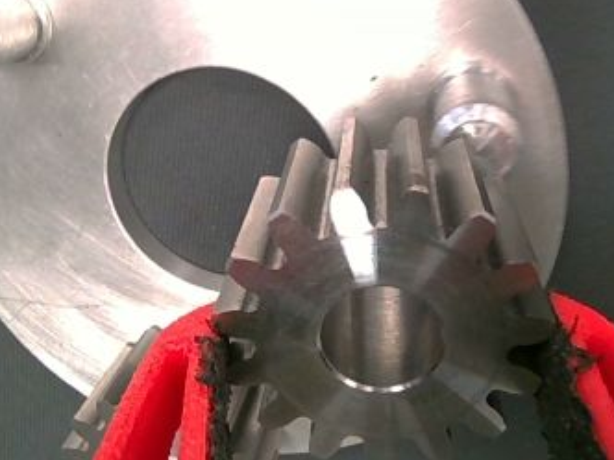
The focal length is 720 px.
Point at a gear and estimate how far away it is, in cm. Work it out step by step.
Position in the image: (378, 316)
Opposite edges: (231, 281), (542, 295)
Apparent span = sqrt((542 - 231)**2 + (295 - 281)**2) = 311 px
Physical span ~ 3.7 cm
Distance = focal length * physical span / apparent span = 720 * 3.7 / 311 = 8.6 cm
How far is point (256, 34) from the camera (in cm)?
14.0
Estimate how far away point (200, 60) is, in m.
0.144
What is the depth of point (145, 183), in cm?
16.0
